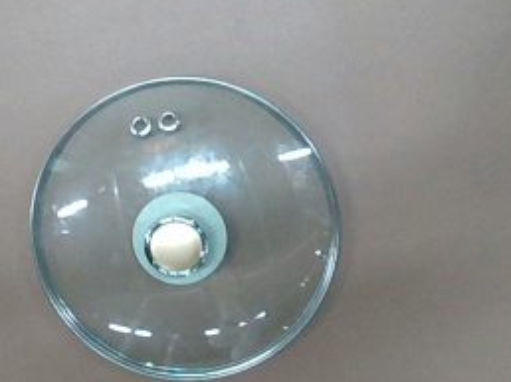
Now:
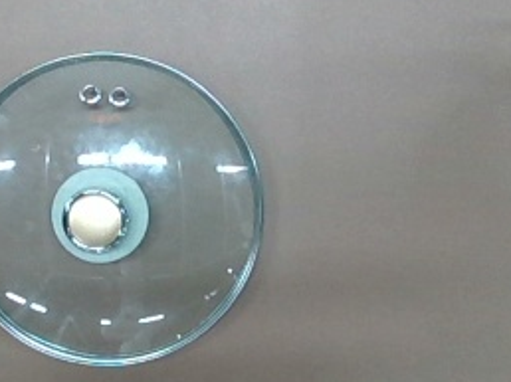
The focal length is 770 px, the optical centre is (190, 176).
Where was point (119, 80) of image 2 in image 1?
[164, 104]
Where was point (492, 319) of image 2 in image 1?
out of view
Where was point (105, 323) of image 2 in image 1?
[211, 333]
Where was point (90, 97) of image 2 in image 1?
[141, 129]
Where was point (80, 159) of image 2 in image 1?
[146, 187]
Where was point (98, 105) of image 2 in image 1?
[150, 134]
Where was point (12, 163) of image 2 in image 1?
[84, 203]
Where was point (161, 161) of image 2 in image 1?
[224, 169]
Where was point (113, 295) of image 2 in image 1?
[211, 304]
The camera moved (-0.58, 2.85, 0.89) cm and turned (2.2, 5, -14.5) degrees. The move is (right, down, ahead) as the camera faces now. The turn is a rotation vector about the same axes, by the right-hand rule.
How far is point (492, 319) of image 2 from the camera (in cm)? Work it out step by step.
In image 1: out of view, so can't triangulate
Depth ~ 59.0 cm
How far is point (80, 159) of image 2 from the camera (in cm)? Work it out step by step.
In image 1: (146, 187)
Lens distortion: small
With the camera's turn undone = (146, 187) rotated by (-2.2, -5, 14.5) degrees = (74, 197)
Disparity in y = 197 - 159 = 38 px
Pixels from centre = 197 - 176 = 21 px
Depth = (focal length * move down - pixels from centre * move ahead) / disparity = (770 * 2.85 - 21 * 0.89) / 38 = (2194.5 - 18.69) / 38 = 2175.81 / 38 = 57.3 cm
